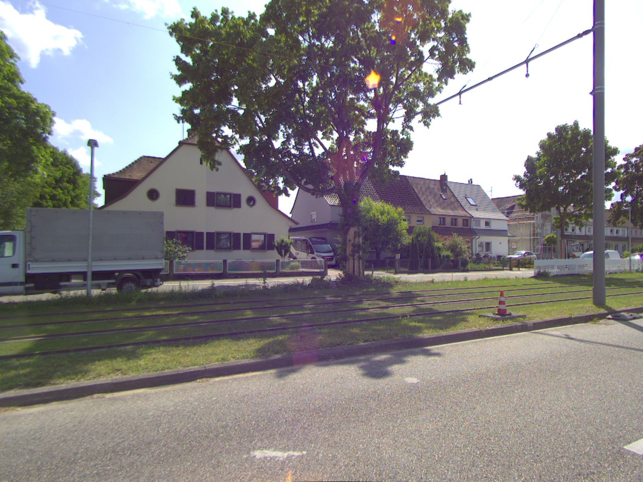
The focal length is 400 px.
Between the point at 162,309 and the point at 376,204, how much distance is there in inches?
1090

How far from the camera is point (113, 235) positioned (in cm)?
1325

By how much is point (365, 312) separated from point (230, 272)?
14.9 metres

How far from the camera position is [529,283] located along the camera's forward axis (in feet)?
56.5

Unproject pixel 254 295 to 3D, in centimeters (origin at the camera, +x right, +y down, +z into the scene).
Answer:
(-218, 172, 1321)

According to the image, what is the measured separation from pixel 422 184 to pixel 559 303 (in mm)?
38470

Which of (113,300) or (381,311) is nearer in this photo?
(381,311)

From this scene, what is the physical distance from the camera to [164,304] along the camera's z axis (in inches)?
433

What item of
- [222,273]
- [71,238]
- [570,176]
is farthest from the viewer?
[570,176]

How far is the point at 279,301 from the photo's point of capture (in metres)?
11.7

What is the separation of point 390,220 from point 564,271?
14349mm

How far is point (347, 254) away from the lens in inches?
701

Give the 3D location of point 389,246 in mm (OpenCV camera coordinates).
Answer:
(6601, 556, 37723)

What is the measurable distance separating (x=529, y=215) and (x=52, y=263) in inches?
2122

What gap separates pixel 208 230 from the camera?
1114 inches

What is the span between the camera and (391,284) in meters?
16.0

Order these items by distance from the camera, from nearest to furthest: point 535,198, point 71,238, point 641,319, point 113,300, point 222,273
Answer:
point 641,319
point 113,300
point 71,238
point 222,273
point 535,198

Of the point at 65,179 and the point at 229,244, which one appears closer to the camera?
the point at 229,244

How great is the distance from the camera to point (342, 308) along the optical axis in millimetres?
10138

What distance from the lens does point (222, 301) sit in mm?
11851

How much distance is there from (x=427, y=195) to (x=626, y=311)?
38.2 meters

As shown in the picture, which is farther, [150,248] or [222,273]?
[222,273]

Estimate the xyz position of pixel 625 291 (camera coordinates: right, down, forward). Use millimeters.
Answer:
(11049, 1766, 13808)
